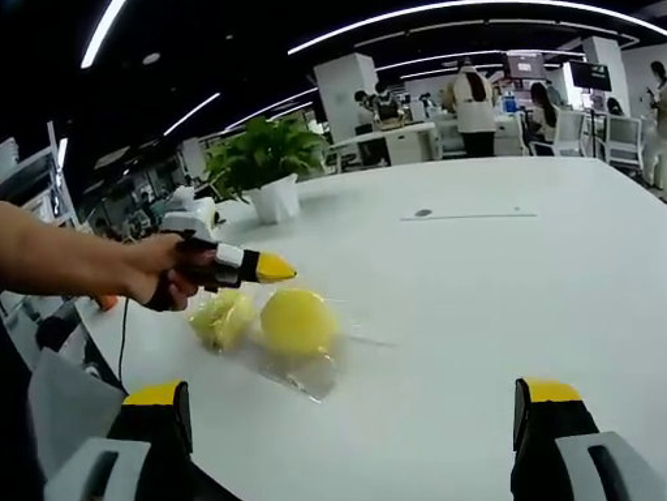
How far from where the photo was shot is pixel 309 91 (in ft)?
17.344

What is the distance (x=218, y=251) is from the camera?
0.296m

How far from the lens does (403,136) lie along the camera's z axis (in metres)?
2.962

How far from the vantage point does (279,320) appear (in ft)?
1.004

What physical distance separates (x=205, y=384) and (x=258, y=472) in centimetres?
16.2

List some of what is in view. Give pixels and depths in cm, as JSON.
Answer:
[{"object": "potted plant", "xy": [266, 165], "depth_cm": 73.6}, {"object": "big white table", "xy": [559, 295], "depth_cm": 25.3}, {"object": "white worktop", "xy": [520, 295], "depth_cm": 28.2}]

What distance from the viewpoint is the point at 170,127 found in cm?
485.9

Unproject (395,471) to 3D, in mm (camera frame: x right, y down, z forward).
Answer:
(46, 174, 160)

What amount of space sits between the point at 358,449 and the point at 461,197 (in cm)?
59.5

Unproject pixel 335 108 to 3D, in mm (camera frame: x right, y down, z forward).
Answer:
(0, -2983, 5249)

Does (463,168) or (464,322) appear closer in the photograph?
(464,322)

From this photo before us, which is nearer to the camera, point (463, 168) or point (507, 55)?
point (463, 168)

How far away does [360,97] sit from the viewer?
4671 mm

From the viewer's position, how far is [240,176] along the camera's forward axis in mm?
757

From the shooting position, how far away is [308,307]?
12.09 inches

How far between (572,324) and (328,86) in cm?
603.9

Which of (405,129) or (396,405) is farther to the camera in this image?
(405,129)

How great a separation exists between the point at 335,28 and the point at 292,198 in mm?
3944
